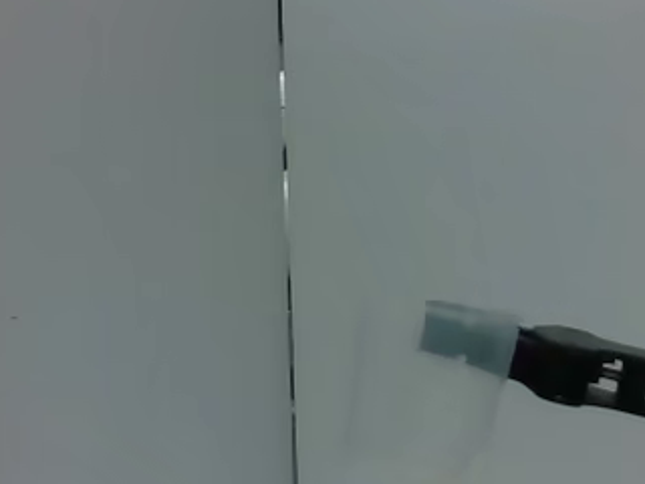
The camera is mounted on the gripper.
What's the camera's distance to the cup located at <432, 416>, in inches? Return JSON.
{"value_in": 37.0}
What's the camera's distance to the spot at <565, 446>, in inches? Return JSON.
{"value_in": 35.0}
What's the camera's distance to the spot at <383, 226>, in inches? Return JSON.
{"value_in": 37.8}
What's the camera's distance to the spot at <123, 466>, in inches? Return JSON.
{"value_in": 31.3}
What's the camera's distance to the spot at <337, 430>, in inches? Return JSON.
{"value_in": 38.5}
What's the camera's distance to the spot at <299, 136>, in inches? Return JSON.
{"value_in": 39.4}
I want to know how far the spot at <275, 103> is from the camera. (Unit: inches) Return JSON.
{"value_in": 39.2}
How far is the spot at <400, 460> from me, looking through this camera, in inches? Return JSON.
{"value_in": 37.4}
